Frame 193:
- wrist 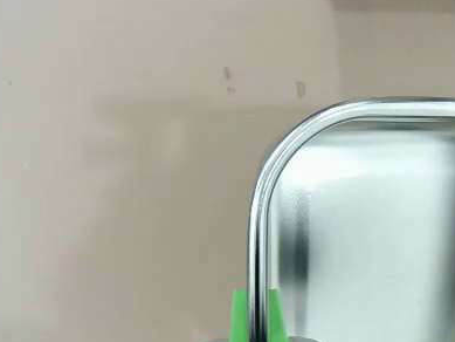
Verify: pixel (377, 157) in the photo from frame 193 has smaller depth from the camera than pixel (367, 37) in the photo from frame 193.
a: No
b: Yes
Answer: b
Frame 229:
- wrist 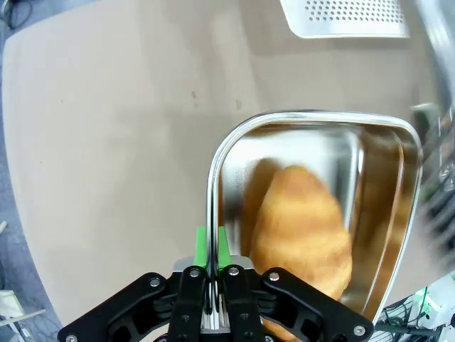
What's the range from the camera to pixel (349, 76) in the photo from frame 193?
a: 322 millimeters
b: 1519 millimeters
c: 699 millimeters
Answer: a
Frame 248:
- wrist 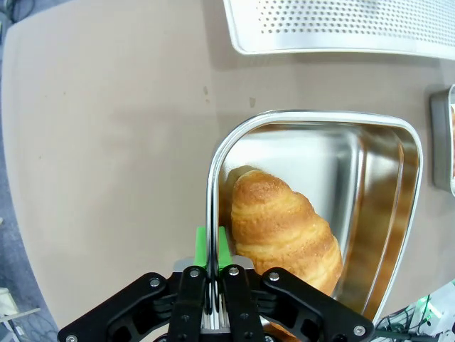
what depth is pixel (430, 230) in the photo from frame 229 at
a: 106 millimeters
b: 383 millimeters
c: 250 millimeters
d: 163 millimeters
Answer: b
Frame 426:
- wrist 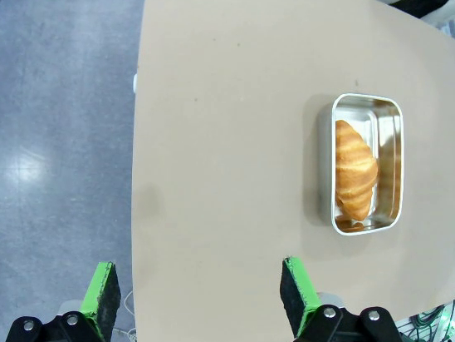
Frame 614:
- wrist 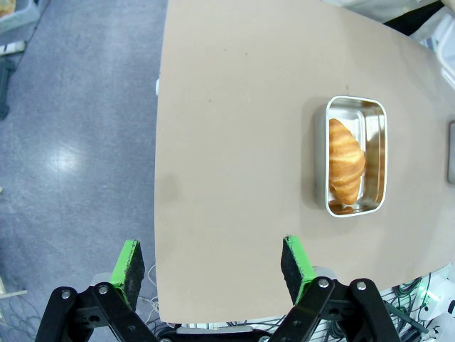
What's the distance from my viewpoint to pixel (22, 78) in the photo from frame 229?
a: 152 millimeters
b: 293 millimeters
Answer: b
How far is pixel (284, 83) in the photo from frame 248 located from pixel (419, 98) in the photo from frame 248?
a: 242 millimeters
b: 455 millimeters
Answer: a
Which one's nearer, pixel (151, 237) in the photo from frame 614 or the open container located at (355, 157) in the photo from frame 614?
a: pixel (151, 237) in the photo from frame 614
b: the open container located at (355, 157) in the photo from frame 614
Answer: b
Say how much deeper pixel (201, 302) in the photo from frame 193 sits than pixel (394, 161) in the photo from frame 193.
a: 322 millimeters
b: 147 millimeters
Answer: b
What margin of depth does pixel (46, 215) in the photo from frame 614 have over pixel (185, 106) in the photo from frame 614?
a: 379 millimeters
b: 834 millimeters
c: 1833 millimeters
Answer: b
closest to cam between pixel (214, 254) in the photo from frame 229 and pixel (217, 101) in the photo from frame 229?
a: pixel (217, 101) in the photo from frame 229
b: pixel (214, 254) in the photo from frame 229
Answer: b
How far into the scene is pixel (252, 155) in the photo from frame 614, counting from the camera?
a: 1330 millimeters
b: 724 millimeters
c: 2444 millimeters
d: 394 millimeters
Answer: d
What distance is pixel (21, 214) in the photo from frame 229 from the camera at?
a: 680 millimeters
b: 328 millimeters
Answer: b
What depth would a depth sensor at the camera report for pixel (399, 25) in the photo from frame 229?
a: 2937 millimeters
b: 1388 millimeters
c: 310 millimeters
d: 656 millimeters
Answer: c
